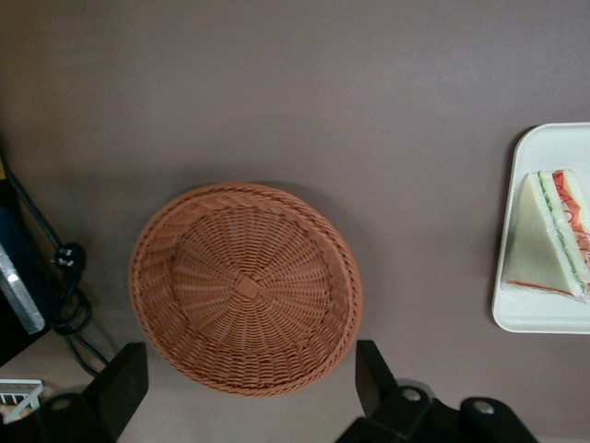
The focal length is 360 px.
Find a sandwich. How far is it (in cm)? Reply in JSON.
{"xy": [549, 249], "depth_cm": 37.4}
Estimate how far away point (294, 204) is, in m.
0.402
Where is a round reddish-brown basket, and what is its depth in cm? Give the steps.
Position in the image: (244, 281)
Edges: (130, 289), (360, 289)
Apparent span = 360 - 130 = 230 px
Physical span ~ 28.8 cm
Distance from the camera = focal length * physical span / apparent span = 360 * 28.8 / 230 = 45.1 cm
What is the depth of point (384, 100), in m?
0.411
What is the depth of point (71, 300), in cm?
52.5
